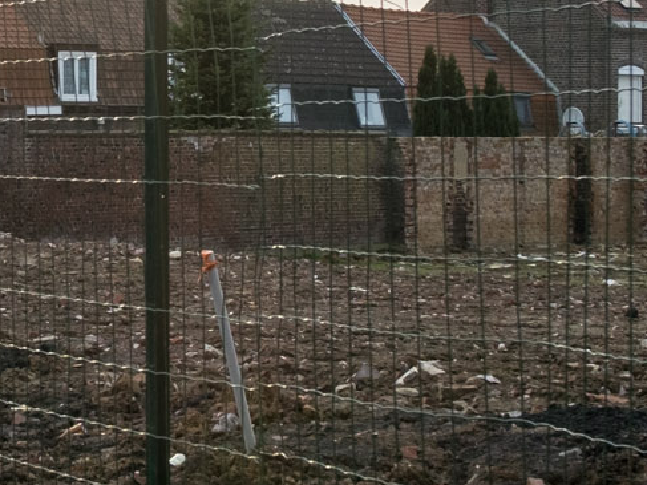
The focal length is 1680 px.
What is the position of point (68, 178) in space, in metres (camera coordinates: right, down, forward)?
(-0.57, -0.14, 3.73)

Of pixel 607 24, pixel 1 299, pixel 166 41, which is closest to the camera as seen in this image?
pixel 607 24

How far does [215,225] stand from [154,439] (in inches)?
17.6

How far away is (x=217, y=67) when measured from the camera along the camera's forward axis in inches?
131

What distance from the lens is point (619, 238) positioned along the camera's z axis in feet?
9.10

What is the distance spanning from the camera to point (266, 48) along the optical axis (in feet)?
10.6

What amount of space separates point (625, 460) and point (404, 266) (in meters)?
4.41

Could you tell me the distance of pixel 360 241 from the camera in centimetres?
307

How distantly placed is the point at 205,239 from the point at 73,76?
561 millimetres

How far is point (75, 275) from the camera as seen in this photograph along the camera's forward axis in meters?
3.79

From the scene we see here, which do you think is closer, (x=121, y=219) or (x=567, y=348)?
(x=567, y=348)

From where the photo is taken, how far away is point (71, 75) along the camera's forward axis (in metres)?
3.69

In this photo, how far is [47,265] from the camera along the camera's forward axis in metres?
3.81

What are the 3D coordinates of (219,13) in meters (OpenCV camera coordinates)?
(-0.21, -0.46, 3.32)

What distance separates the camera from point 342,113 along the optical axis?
3.05 metres

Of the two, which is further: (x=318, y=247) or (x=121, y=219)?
(x=121, y=219)

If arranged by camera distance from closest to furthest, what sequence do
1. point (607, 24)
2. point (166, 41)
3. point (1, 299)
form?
1. point (607, 24)
2. point (166, 41)
3. point (1, 299)

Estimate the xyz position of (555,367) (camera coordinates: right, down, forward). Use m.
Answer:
(1.29, 0.70, 9.73)

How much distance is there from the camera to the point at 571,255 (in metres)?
2.86

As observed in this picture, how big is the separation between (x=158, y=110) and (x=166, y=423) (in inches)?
24.6

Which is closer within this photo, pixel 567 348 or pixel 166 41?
pixel 567 348

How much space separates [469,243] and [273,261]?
60 cm

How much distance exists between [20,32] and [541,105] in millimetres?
1419
